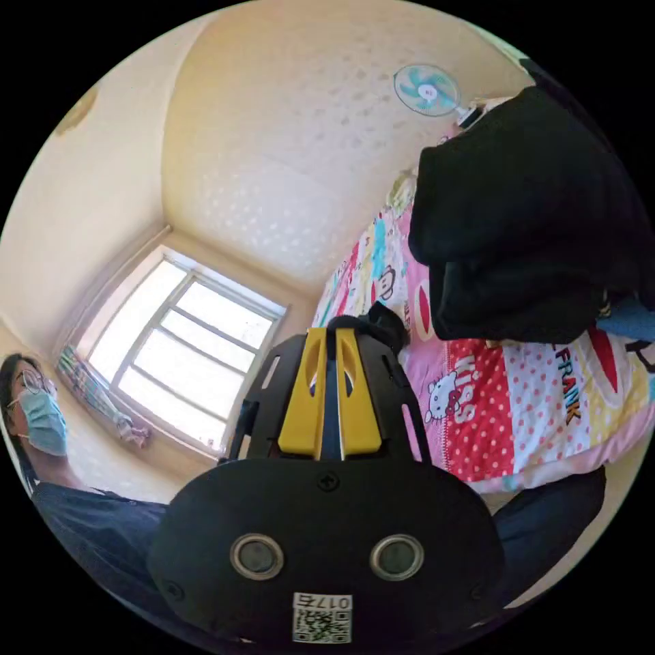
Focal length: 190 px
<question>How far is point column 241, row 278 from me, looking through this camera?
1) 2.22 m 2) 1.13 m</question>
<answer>1</answer>
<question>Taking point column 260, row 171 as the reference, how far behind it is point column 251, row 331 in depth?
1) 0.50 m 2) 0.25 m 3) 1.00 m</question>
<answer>3</answer>
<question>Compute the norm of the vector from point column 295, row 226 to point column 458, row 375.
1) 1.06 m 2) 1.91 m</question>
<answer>2</answer>
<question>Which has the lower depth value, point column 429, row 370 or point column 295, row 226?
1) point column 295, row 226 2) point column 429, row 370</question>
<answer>2</answer>
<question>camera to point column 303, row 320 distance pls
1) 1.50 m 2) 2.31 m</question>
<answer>2</answer>
